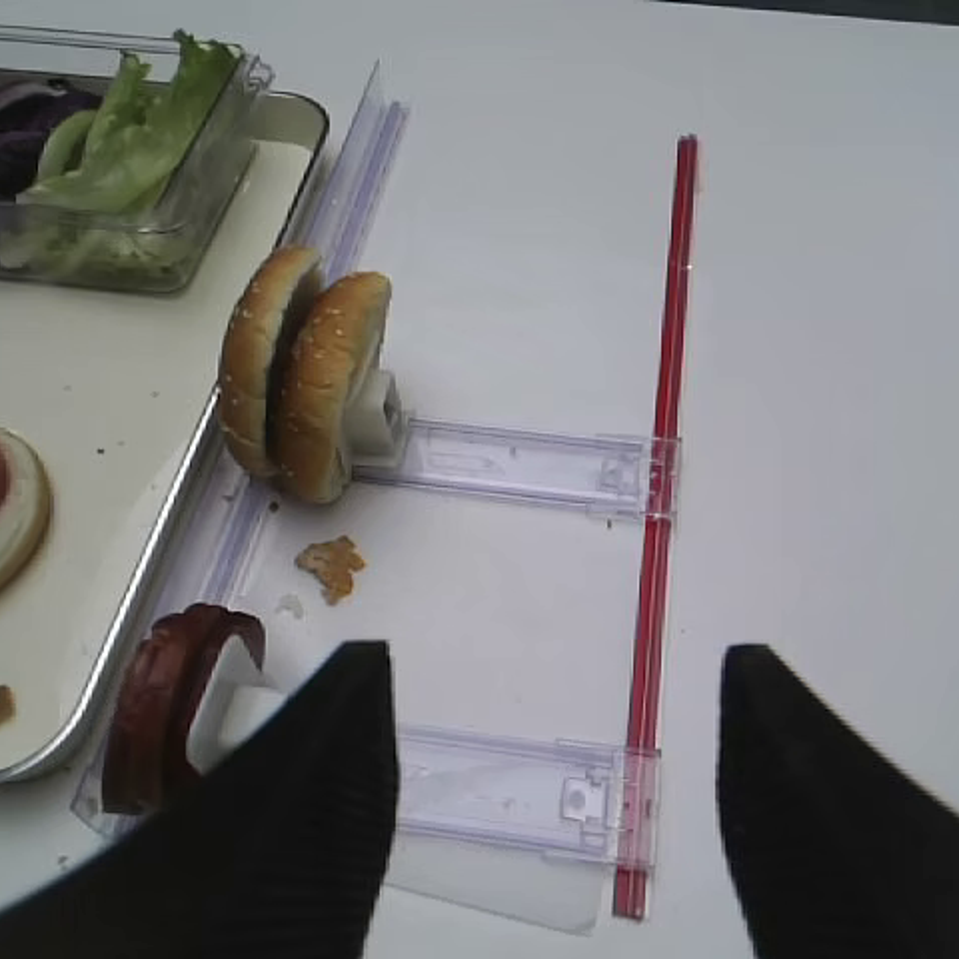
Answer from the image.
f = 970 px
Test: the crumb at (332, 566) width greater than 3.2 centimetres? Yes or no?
no
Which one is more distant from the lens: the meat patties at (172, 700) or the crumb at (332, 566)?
the crumb
